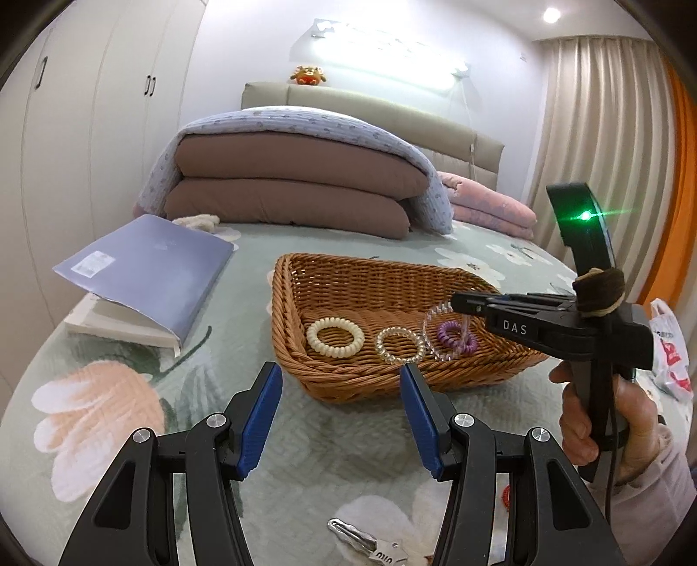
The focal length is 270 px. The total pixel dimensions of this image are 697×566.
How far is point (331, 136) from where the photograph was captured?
54.2 centimetres

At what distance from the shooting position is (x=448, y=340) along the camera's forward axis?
269 mm

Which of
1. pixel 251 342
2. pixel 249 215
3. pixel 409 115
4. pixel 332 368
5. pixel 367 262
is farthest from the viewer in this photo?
pixel 409 115

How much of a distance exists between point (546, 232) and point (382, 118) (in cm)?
154.0

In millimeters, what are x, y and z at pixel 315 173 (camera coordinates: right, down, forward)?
(-63, -283, 566)

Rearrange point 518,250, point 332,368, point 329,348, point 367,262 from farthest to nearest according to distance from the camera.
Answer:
point 518,250 → point 367,262 → point 329,348 → point 332,368

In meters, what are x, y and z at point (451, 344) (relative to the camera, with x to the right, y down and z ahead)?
(0.115, 0.049, 0.267)

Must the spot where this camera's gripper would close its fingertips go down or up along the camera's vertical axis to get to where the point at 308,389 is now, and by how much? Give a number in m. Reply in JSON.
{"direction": "down", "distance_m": 0.037}

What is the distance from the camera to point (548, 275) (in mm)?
752

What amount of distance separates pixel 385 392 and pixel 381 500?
8.6 cm

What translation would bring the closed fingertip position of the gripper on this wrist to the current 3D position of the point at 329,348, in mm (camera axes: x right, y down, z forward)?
(-12, 11, 107)

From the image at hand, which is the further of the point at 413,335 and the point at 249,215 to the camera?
the point at 249,215

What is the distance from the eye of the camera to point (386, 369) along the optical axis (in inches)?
6.63

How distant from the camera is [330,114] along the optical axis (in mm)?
529

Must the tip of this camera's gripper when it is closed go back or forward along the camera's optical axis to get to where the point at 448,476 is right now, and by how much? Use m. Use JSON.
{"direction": "back", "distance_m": 0.066}

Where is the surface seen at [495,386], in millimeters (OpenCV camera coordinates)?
(171, 100, 256)

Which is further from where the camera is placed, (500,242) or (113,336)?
(500,242)

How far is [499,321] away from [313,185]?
54.3cm

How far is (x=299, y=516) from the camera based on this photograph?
4.98 inches

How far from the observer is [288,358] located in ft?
0.528

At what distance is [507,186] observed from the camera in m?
1.885

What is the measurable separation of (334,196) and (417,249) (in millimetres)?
236

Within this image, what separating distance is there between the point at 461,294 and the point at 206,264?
325 mm

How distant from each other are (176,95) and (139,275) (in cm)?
185.3

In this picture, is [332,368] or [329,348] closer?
[332,368]

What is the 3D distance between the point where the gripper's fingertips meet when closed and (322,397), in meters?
0.085

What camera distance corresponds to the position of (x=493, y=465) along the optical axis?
0.056m
